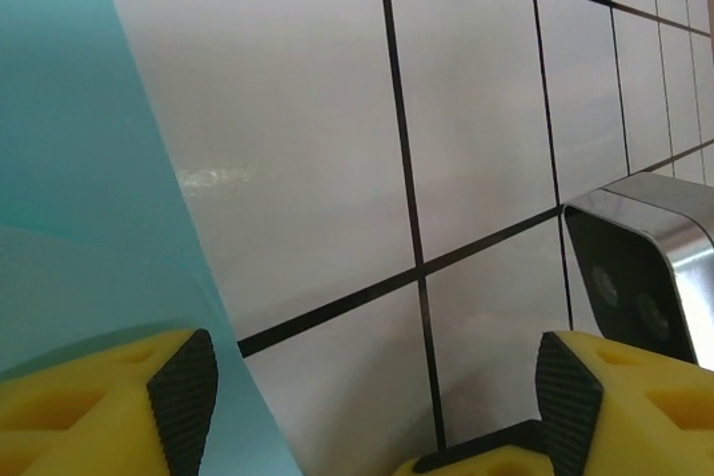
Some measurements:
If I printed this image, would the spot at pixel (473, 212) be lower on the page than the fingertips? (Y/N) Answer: N.
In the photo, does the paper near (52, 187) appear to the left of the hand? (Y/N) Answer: Y.
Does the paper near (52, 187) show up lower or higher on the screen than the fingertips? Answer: Higher.
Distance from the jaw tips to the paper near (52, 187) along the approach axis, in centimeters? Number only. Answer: 0.6
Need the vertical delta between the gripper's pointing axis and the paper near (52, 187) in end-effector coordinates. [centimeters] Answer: up 3.0
